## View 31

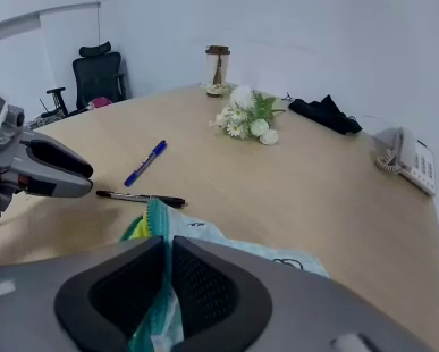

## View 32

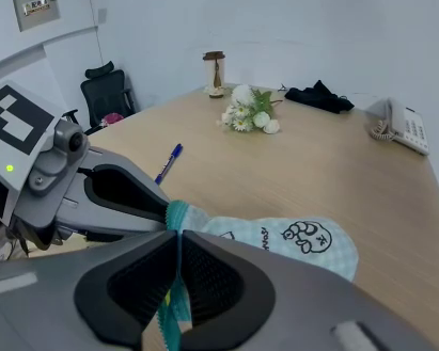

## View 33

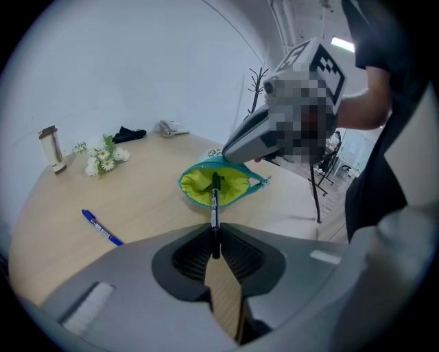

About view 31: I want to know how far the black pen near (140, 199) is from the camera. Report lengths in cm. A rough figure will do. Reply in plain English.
About 24 cm.

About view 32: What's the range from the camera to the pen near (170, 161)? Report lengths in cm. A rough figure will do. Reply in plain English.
34 cm, roughly.

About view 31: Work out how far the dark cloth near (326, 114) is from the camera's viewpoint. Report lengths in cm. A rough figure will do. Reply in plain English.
Around 56 cm.

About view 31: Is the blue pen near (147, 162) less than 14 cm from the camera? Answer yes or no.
no

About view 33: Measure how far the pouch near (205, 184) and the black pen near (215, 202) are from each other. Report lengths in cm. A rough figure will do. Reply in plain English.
Estimated: 3 cm.

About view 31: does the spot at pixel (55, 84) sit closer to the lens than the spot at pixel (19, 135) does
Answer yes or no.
no

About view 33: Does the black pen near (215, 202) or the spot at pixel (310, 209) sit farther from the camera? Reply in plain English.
I think the spot at pixel (310, 209).

